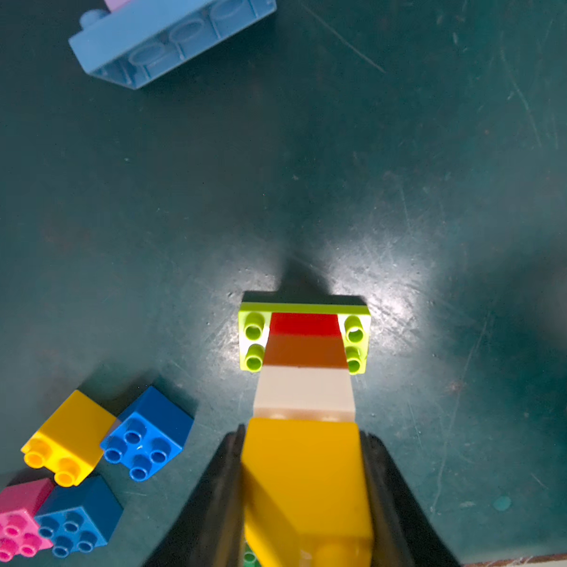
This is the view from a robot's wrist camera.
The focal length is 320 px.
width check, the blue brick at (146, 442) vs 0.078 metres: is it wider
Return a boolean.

false

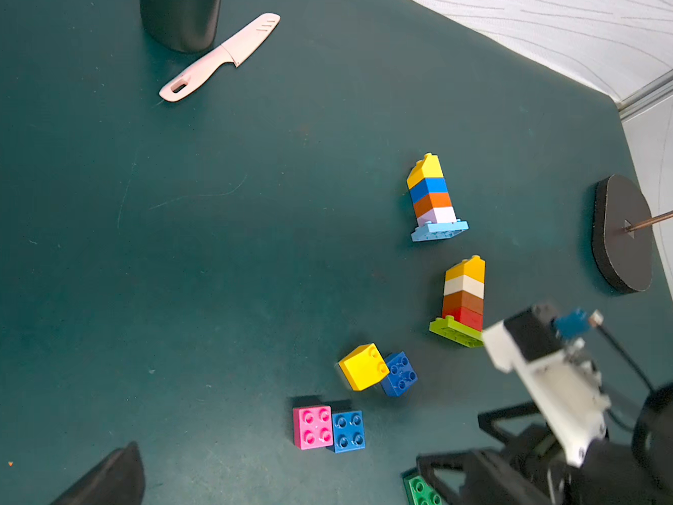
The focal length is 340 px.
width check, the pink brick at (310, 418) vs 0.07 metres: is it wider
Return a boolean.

false

